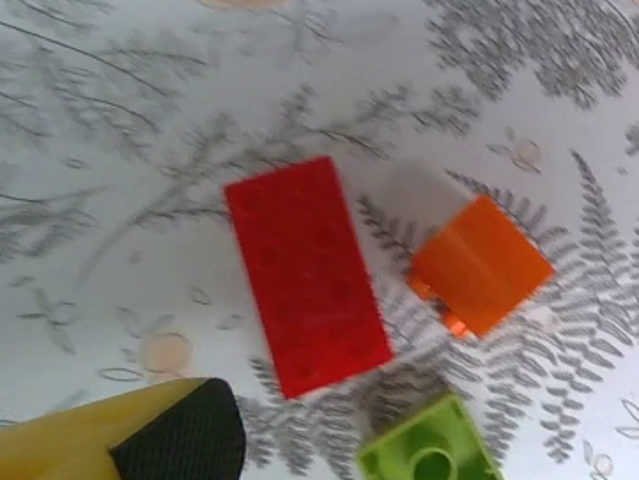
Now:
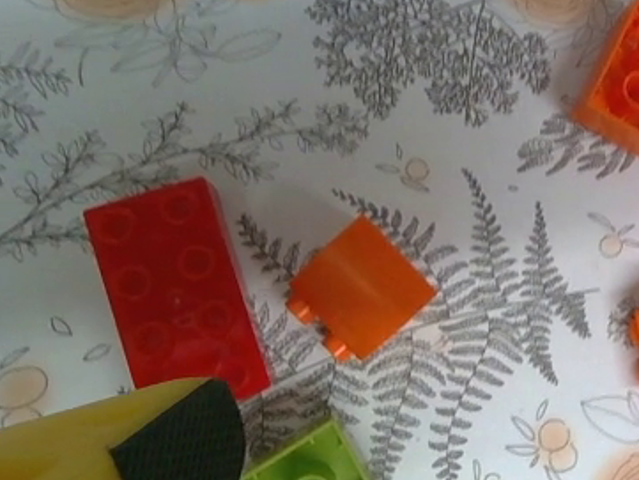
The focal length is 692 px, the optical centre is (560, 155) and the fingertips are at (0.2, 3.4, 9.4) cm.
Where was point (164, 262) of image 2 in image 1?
[294, 237]
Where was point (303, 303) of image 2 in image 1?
[422, 281]
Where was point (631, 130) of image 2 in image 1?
out of view
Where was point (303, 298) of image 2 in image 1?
[421, 275]
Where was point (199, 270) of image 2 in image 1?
[326, 245]
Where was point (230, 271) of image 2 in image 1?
[354, 248]
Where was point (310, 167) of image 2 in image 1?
[426, 148]
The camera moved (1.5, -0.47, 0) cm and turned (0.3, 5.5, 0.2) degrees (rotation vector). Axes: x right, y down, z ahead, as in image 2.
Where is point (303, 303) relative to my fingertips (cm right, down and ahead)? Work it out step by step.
Match in image 1: (422, 281)
Lens distortion: small
With the camera's turn undone = (422, 281) rotated by (-0.3, -5.5, -0.2) degrees = (352, 288)
Shift in x = 352 - 303 = 49 px
Pixels from centre = 352 - 560 = -208 px
Depth = (focal length · move right - pixels from centre · move ahead) / shift = (692 · 1.5 - (-208) · 0) / 49 = (1038 - 0) / 49 = 1038 / 49 = 21.2 cm
Right of the camera = (x - centre x) · depth / focal length = (303 - 560) · 21.2 / 692 = -7.9 cm
Down from the camera = (y - centre y) · depth / focal length = (303 - 155) · 21.2 / 692 = 4.5 cm
Offset = (right, down, depth) - fingertips = (-7.9, 4.5, 21.2) - (0.2, 3.4, 9.4) = (-8.1, 1.1, 11.8) cm
Is that point where the fingertips would close? no
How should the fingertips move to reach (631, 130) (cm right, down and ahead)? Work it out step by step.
Match in image 1: out of view, so can't triangulate
Depth by eye ≈ 23.5 cm
Right of the camera = (x - centre x) · depth / focal length = (631 - 560) · 23.5 / 692 = 2.4 cm
Down from the camera = (y - centre y) · depth / focal length = (130 - 155) · 23.5 / 692 = -0.8 cm
Offset = (right, down, depth) - fingertips = (2.4, -0.8, 23.5) - (0.2, 3.4, 9.4) = (2.2, -4.2, 14.1) cm
Is that point where the fingertips would close? no
